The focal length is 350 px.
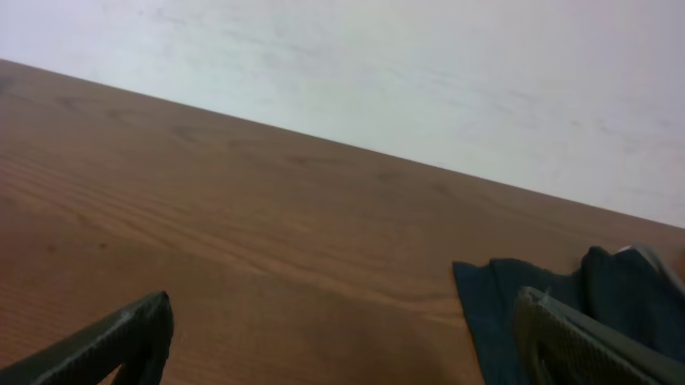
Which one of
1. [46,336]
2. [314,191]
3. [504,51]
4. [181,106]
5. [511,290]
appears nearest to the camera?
[46,336]

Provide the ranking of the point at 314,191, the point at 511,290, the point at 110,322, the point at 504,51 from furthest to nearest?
the point at 504,51, the point at 314,191, the point at 511,290, the point at 110,322

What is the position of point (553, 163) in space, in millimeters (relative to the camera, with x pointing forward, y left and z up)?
(582, -362, 47)

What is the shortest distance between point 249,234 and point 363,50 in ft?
1.13

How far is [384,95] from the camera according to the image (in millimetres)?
572

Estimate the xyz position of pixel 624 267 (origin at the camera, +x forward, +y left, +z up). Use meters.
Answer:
(0.385, -0.319, -0.086)

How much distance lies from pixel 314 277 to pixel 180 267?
4.80 inches

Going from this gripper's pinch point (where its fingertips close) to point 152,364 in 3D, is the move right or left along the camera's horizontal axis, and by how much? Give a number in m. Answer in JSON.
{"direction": "left", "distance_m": 0.047}

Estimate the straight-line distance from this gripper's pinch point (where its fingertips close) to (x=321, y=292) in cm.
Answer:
23.4

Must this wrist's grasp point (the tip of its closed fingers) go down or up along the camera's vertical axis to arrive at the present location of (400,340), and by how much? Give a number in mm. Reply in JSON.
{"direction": "down", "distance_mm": 92}

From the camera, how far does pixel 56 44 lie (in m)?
0.62

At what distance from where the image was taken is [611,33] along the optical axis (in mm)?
484

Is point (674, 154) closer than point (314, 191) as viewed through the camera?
No

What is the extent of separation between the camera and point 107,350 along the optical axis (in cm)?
7.1

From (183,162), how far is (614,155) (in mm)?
666

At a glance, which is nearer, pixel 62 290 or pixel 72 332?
pixel 72 332

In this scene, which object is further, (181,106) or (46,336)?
(181,106)

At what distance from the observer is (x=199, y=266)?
1.041 ft

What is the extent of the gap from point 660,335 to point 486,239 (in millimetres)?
186

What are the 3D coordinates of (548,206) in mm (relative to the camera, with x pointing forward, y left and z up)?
(571, -346, -26)

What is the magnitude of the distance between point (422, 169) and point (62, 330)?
0.51 metres

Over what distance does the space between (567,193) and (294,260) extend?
515mm

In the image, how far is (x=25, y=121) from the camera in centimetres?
47.6

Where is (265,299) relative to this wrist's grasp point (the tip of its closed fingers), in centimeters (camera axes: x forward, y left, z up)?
(20.6, 6.3, -6.0)

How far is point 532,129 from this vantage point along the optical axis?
56.1 cm

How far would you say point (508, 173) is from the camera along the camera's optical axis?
60.3 centimetres

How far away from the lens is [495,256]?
42.3 centimetres
